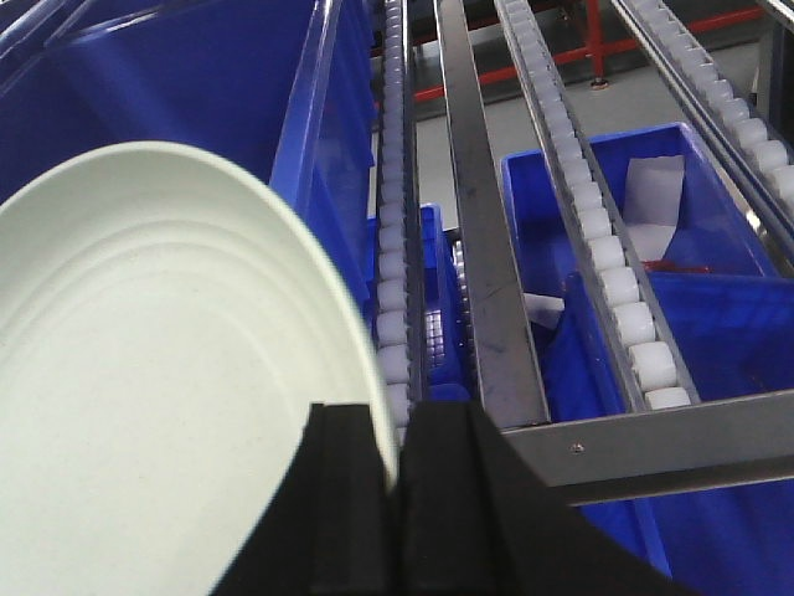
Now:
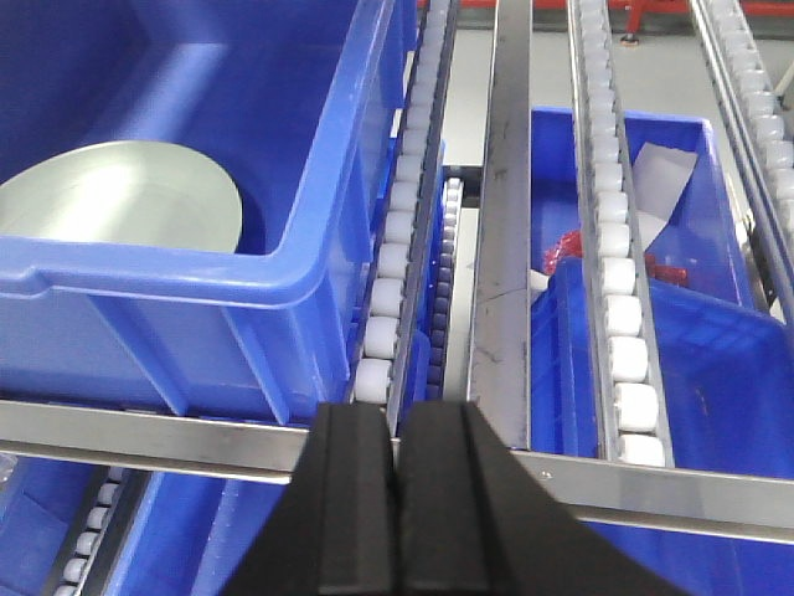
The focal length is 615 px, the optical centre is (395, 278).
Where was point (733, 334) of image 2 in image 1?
[767, 308]
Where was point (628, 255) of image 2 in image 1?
[611, 233]
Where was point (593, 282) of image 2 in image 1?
[584, 266]
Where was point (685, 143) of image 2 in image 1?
[668, 149]
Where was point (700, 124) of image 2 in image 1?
[677, 128]
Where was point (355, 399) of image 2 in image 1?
hidden
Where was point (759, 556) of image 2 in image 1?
out of view
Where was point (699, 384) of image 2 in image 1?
[752, 369]
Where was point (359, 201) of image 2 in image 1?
[338, 238]
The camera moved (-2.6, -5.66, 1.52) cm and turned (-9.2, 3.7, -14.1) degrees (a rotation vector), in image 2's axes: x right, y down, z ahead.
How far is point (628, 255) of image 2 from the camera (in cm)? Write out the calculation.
In image 1: (611, 233)
Lens distortion: small
With the camera's turn undone = (611, 233) rotated by (9.2, -3.7, 14.1) degrees = (587, 184)
Disparity in y = 184 - 255 = -71 px
Pixels from centre = 184 - 278 = -94 px
Depth = (focal length × move down - pixels from centre × move ahead) / disparity = (615 × (-5.66) - (-94) × 1.52) / (-71) = (-3480.9 - (-142.88)) / (-71) = -3338.02 / (-71) = 47.0 cm
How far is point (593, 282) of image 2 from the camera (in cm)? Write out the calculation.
In image 1: (584, 266)
Lens distortion: small
With the camera's turn undone = (584, 266) rotated by (9.2, -3.7, 14.1) degrees = (553, 210)
Disparity in y = 210 - 282 = -72 px
Pixels from centre = 210 - 278 = -68 px
Depth = (focal length × move down - pixels from centre × move ahead) / disparity = (615 × (-5.66) - (-68) × 1.52) / (-72) = (-3480.9 - (-103.36)) / (-72) = -3377.54 / (-72) = 46.9 cm
